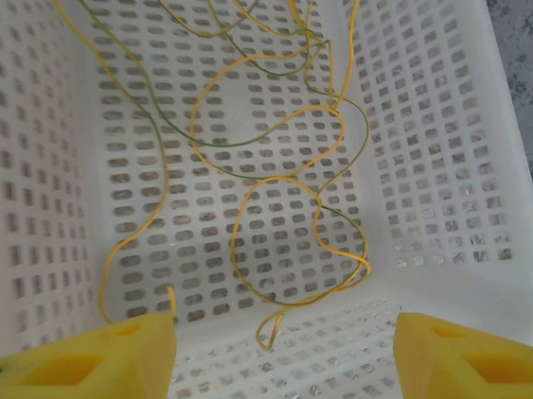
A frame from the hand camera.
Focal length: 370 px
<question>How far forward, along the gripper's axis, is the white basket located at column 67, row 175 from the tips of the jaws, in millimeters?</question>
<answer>94 millimeters</answer>
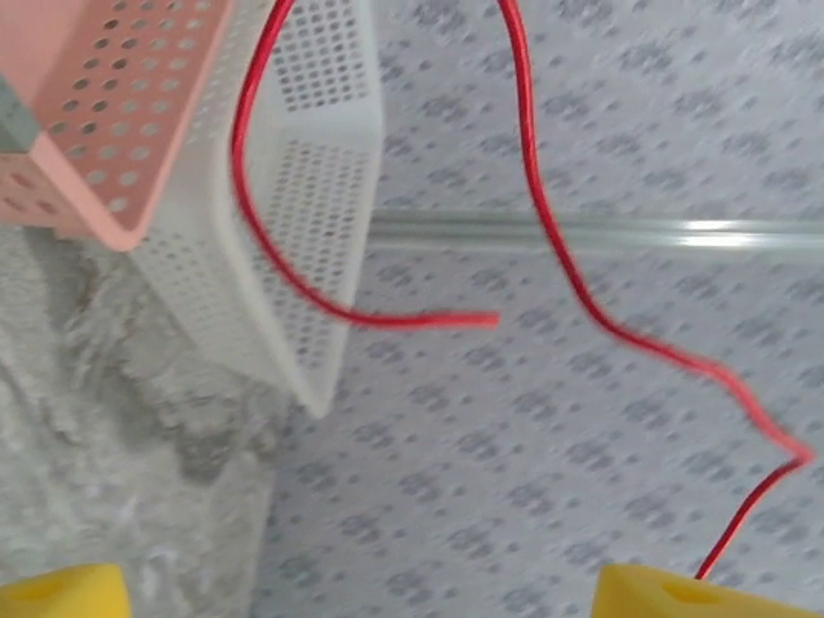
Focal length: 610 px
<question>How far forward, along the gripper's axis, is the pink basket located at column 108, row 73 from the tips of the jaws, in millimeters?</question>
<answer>259 millimeters</answer>
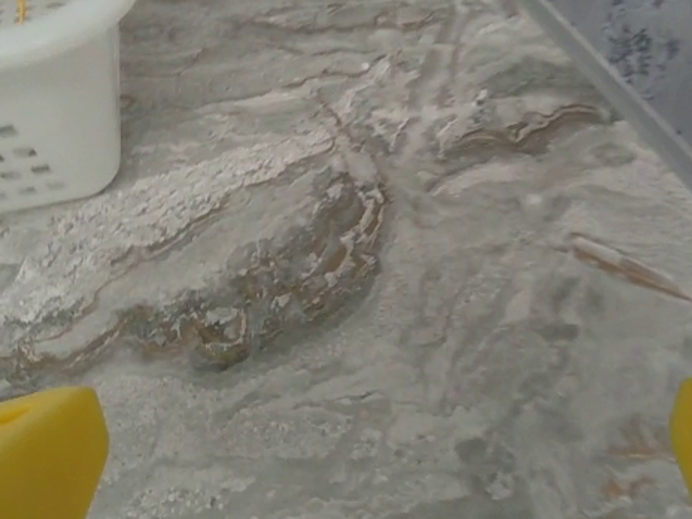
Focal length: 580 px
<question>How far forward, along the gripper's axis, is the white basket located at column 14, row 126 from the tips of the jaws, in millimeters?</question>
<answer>107 millimeters</answer>
